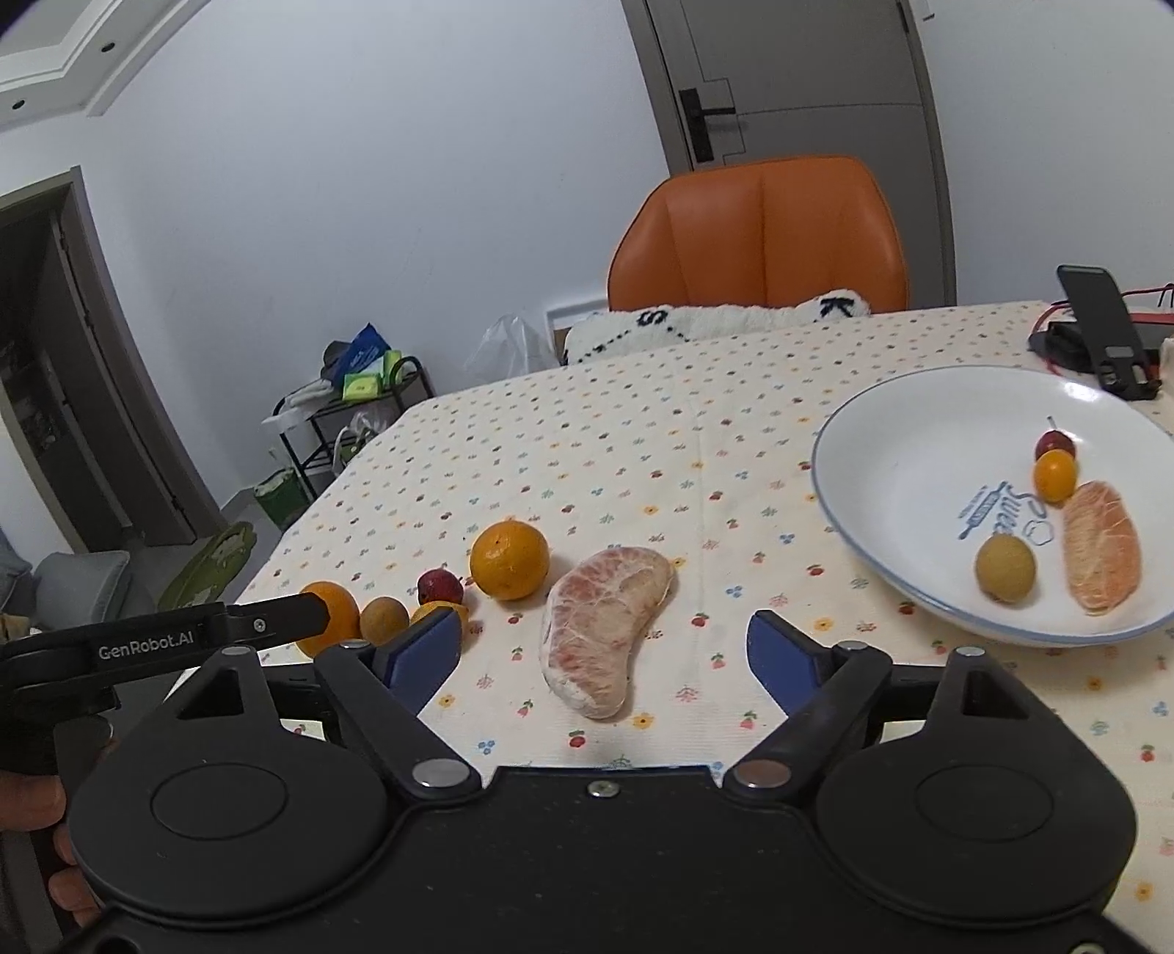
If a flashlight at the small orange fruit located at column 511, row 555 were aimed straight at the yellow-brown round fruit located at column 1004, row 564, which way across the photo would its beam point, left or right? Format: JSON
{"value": "right"}
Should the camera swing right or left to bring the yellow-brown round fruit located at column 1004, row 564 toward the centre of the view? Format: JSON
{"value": "right"}
